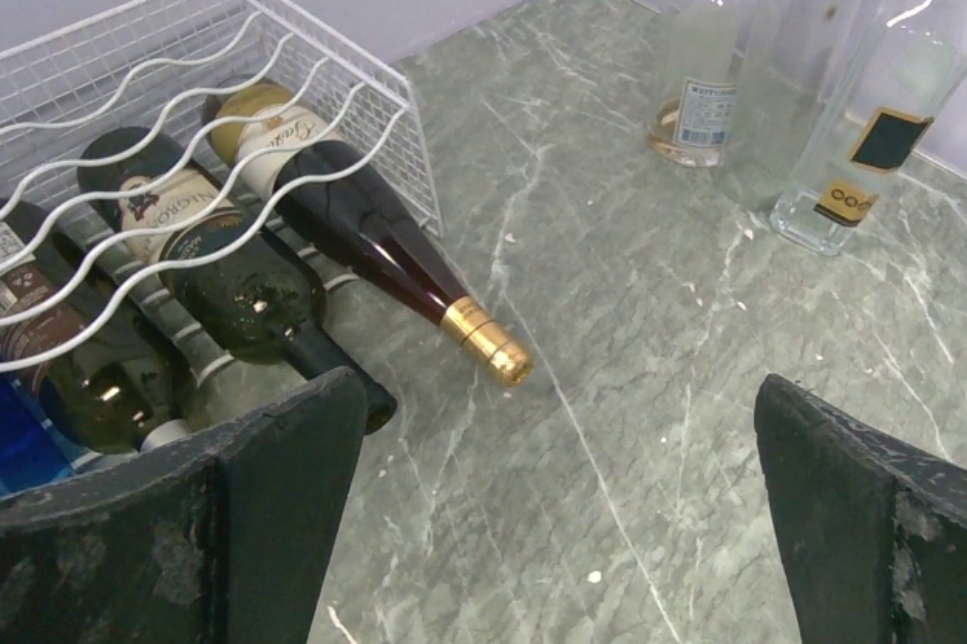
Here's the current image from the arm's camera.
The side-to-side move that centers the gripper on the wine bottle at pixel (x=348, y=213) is 161 mm left.
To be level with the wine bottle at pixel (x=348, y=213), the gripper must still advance 259 mm.
